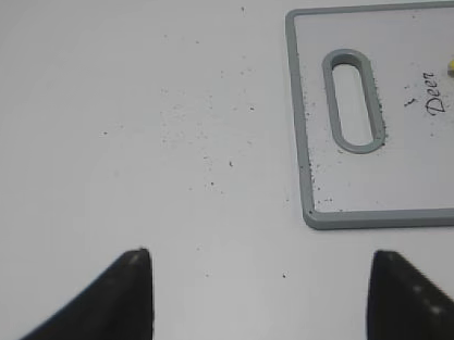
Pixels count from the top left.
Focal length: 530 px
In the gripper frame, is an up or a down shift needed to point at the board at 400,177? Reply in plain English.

Go down.

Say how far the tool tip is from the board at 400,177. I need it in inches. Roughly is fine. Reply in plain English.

About 11 inches.

